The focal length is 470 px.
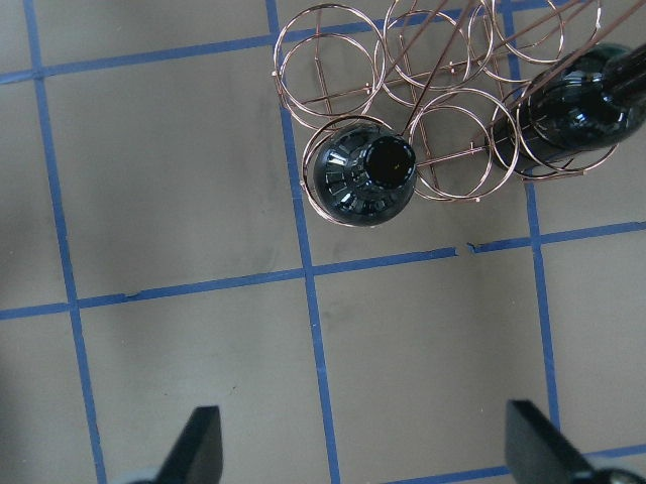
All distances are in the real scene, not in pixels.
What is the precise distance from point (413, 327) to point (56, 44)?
466mm

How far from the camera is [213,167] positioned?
0.478 m

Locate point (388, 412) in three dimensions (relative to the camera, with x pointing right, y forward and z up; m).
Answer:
(0.062, 0.493, -0.184)

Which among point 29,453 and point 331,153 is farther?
point 29,453

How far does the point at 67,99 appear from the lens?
0.472 m

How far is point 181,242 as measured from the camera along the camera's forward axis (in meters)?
0.481

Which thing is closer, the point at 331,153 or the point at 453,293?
the point at 331,153

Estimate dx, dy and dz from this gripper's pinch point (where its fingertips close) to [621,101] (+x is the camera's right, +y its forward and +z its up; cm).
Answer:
(17.3, 13.2, 14.7)

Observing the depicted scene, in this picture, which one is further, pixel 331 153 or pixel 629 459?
pixel 629 459

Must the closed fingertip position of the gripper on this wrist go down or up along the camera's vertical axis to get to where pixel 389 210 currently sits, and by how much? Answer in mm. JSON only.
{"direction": "up", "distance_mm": 80}

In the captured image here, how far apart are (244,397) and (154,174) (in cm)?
25.0

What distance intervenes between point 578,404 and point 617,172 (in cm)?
24.8

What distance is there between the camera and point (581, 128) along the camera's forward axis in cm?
32.2

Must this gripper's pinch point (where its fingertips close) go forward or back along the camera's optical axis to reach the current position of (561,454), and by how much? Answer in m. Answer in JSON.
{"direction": "back", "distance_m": 0.047}

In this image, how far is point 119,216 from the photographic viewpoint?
0.479 metres

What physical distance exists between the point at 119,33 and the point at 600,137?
44.7 cm

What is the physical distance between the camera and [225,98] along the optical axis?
0.475 m

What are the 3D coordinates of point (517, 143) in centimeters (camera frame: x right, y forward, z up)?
(14.9, 37.0, 7.6)

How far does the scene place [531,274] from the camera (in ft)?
1.599

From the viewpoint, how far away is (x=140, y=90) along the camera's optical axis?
1.552ft

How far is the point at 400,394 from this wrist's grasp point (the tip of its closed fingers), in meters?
0.354

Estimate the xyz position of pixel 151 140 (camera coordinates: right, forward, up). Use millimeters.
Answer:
(-181, 476, 101)

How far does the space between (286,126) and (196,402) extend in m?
0.303

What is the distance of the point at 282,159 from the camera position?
18.84 inches

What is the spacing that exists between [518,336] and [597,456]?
0.158 meters
